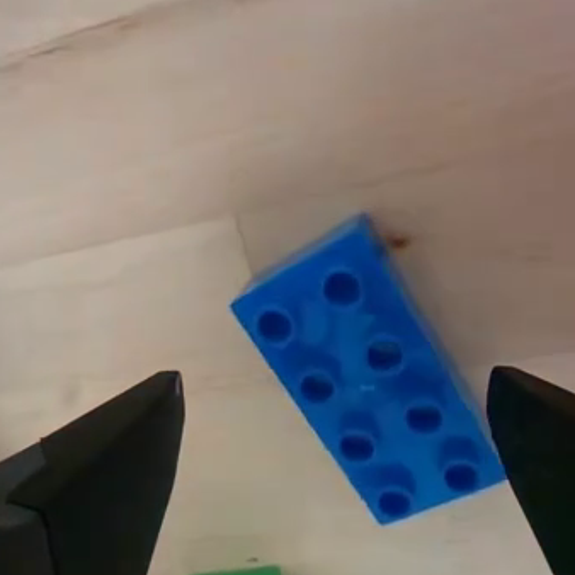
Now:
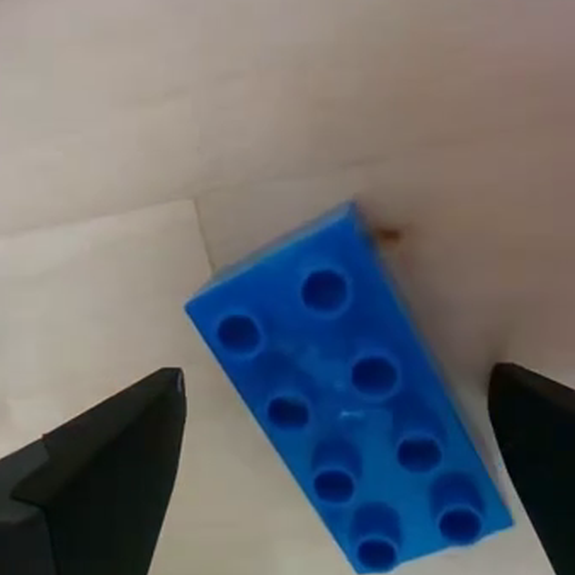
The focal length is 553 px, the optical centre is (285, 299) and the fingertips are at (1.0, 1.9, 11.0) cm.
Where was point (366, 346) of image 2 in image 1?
[377, 333]
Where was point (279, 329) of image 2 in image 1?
[307, 321]
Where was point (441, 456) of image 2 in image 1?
[442, 421]
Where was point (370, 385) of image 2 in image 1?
[382, 364]
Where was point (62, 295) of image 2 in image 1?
[126, 296]
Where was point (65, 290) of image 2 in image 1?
[128, 292]
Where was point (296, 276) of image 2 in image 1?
[318, 278]
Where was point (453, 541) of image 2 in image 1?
[457, 491]
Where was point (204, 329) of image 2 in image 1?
[246, 322]
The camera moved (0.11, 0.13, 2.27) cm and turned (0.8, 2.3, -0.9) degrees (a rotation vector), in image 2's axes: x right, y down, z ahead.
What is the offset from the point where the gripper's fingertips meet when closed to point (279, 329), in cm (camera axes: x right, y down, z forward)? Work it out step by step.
Same point in image 1: (307, 321)
Lens distortion: small
Without the rotation = (307, 321) rotated by (-0.8, -2.3, 0.9) degrees = (284, 329)
Parallax in x = 284 - 279 = 5 px, too small to triangulate
Estimated depth ~ 9.4 cm
Right of the camera = (x - centre x) * depth / focal length = (279 - 285) * 9.4 / 553 = -0.1 cm
Down from the camera = (y - centre y) * depth / focal length = (329 - 299) * 9.4 / 553 = 0.5 cm
Offset = (right, down, depth) - fingertips = (-0.1, 0.5, 9.4) - (1.0, 1.9, 11.0) = (-1.1, -1.4, -1.6) cm
If I closed now, would that point be between the fingertips? no
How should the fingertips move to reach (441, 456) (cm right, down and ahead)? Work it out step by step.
Same point in image 1: (442, 421)
Lens distortion: small
Without the rotation = (442, 421) rotated by (-0.8, -2.3, 0.9) degrees = (417, 430)
Parallax in y = 430 - 456 = -26 px
Pixels from centre = 430 - 299 = 131 px
Depth = (focal length * move down - pixels from centre * move ahead) / parallax = (553 * 0.13 - 131 * 2.27) / (-26) = (71.89 - 297.37) / (-26) = -225.48 / (-26) = 8.7 cm
Right of the camera = (x - centre x) * depth / focal length = (441 - 285) * 8.7 / 553 = 2.5 cm
Down from the camera = (y - centre y) * depth / focal length = (456 - 299) * 8.7 / 553 = 2.5 cm
Offset = (right, down, depth) - fingertips = (2.5, 2.5, 8.7) - (1.0, 1.9, 11.0) = (1.5, 0.6, -2.3) cm
If I closed now, would that point be between the fingertips? yes
